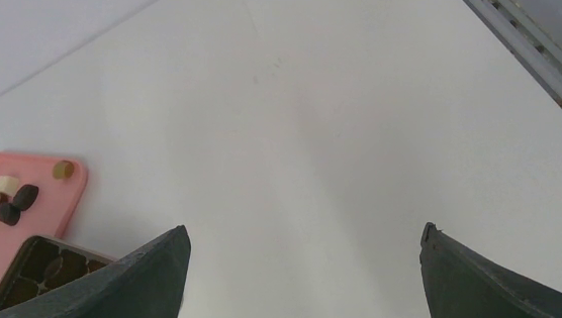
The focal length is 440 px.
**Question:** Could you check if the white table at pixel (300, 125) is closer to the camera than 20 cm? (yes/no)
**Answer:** No

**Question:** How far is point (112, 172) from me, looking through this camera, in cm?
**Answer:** 55.3 cm

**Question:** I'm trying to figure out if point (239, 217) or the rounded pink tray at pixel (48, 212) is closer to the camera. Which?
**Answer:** Point (239, 217)

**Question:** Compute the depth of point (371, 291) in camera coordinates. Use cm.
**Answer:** 36.0 cm

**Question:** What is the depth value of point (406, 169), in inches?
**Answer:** 15.8 in

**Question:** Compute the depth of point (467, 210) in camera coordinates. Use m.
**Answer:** 0.361 m

